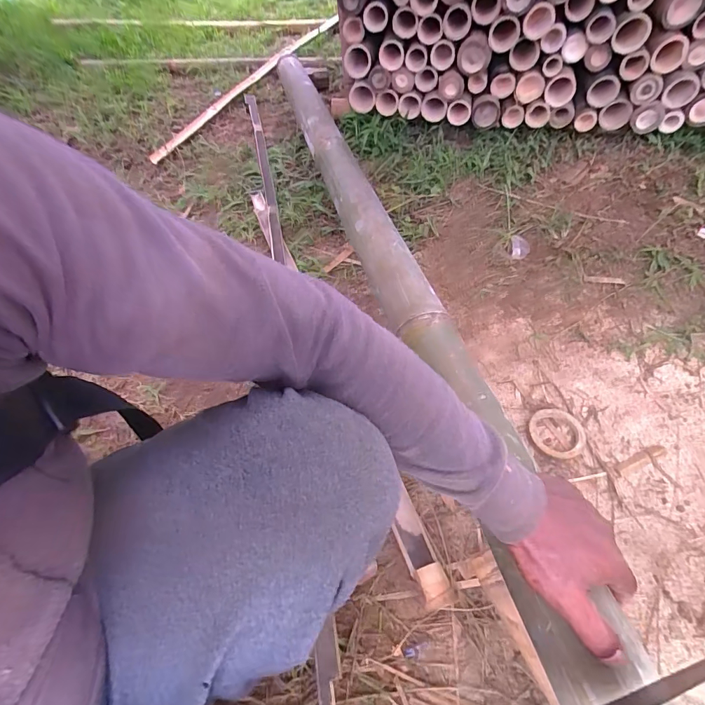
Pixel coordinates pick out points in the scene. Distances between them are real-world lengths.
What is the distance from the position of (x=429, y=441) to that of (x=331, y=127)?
937 millimetres

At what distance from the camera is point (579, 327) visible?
0.771 metres

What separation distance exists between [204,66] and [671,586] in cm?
226.0

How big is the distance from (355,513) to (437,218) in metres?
0.941

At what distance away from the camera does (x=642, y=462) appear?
0.614 metres

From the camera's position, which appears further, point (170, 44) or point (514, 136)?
point (170, 44)

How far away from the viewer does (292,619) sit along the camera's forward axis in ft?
0.775

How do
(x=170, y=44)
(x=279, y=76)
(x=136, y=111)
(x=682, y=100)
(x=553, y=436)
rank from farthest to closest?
1. (x=170, y=44)
2. (x=136, y=111)
3. (x=279, y=76)
4. (x=682, y=100)
5. (x=553, y=436)

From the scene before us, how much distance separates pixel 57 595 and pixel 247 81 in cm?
186.2

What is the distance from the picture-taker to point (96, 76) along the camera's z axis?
1762mm

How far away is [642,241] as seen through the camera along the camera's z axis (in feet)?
2.965

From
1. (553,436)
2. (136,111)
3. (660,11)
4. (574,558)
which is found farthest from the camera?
(136,111)

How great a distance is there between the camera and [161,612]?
0.244m

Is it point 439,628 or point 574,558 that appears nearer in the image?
point 574,558

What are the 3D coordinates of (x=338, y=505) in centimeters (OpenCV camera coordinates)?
(-0.7, 8.1, 21.2)

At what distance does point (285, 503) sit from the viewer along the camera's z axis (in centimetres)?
20.8

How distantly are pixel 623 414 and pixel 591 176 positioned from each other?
2.416 feet

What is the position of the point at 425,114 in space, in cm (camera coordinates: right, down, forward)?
(21.6, -70.1, 117.6)

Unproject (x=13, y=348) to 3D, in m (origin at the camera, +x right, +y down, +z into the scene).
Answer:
(-0.148, -0.002, 0.174)

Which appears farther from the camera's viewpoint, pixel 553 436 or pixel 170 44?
pixel 170 44

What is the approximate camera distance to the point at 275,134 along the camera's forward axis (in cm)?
140.1

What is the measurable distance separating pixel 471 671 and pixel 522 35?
130.8 centimetres

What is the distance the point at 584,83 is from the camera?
102.9cm
